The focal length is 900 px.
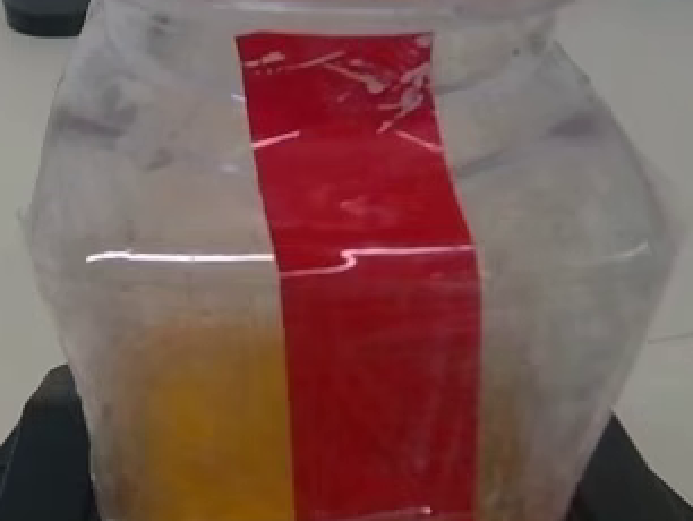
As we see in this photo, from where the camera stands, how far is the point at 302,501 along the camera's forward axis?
60 millimetres

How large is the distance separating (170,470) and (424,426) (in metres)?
0.02

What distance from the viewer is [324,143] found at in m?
0.07

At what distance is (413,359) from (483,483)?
1.1cm

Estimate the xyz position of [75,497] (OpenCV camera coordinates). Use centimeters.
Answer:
(-2.0, 1.8, 6.4)

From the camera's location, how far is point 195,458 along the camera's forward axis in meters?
0.06

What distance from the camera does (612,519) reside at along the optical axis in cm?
6.7

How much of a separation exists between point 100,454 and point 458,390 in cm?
2.6

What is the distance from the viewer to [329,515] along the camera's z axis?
0.06 meters

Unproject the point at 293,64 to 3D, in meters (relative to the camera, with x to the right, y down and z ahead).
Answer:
(-0.004, -0.014, 0.067)

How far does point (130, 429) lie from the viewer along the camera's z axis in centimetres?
6.1

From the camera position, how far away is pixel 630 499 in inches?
2.72

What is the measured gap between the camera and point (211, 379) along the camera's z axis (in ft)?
0.19
